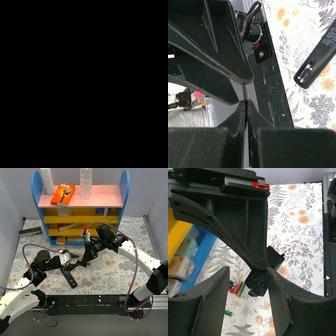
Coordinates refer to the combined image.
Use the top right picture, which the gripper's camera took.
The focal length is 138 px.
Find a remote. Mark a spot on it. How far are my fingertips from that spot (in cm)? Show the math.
Where the fingertips would meet: at (247, 103), depth: about 14.9 cm
Remote: at (332, 38), depth: about 29.1 cm
Ahead = object depth - fingertip depth = 29.1 - 14.9 = 14.2 cm
Right of the fingertips: about 18.1 cm
Down from the fingertips: about -11.9 cm
Distance = sqrt(ahead^2 + right^2 + down^2) = sqrt(14.2^2 + 18.1^2 + (-11.9)^2) = 25.9 cm
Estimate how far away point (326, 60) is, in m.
0.30
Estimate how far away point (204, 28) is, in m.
0.12
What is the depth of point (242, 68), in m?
0.11
